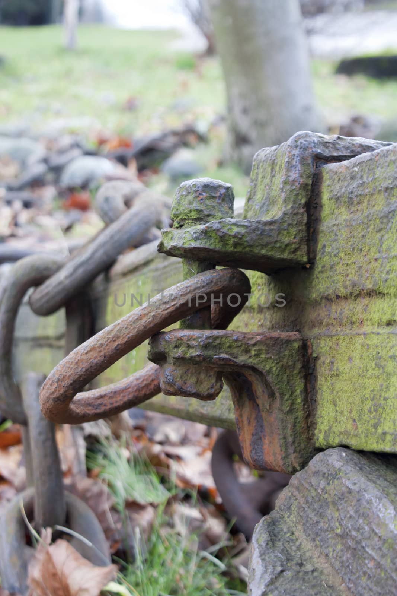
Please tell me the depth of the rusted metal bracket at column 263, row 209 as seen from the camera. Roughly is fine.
611 mm
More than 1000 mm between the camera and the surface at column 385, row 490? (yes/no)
no
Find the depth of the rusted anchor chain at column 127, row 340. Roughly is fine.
575 mm
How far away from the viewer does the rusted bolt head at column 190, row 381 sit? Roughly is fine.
580 mm
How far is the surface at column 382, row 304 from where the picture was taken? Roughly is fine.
550 mm
